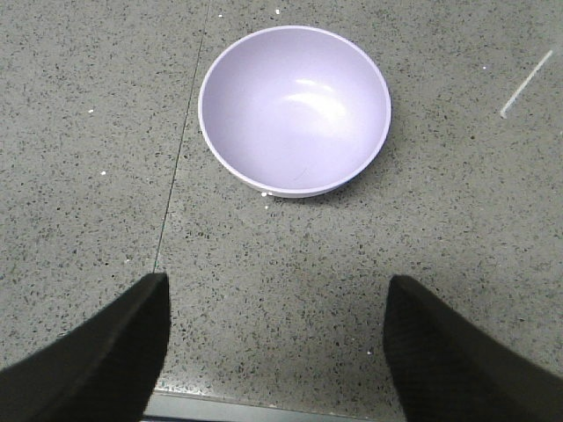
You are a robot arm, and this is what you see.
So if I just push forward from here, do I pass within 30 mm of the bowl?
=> yes
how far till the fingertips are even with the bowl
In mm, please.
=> 256 mm
